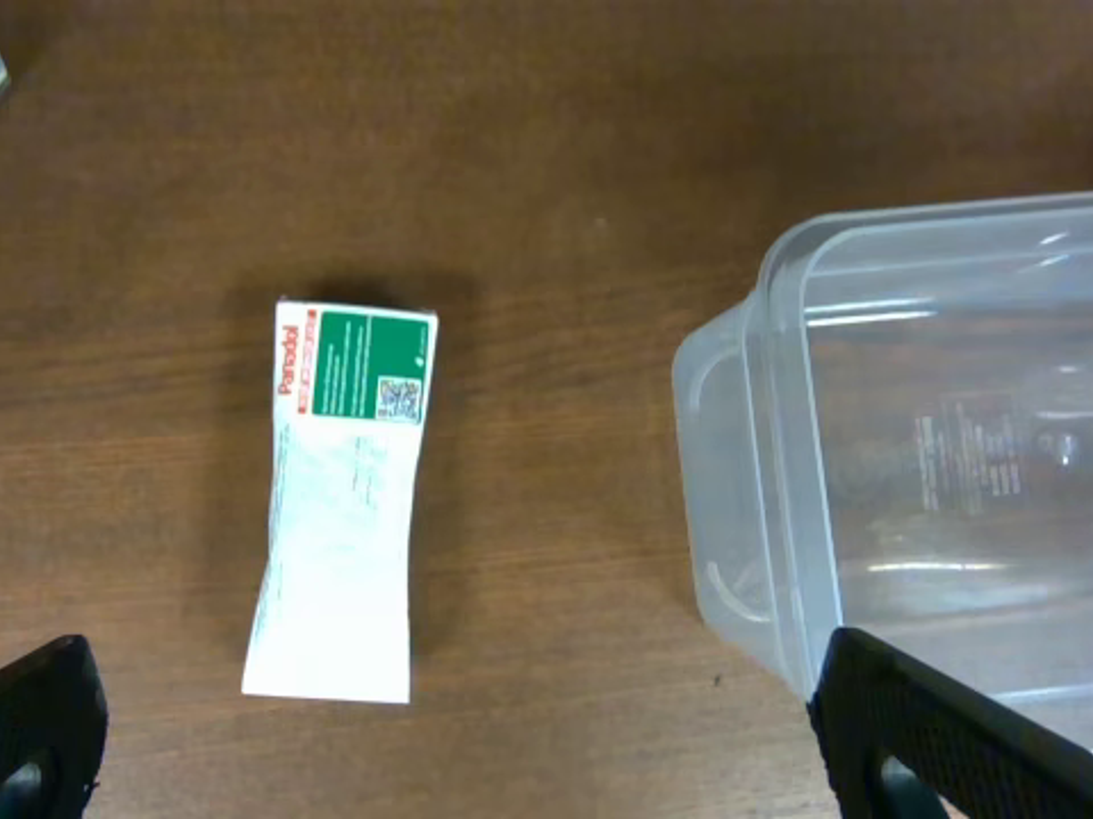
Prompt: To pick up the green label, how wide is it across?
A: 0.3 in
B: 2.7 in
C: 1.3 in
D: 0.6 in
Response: C

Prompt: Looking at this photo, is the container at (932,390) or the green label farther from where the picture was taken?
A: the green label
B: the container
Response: B

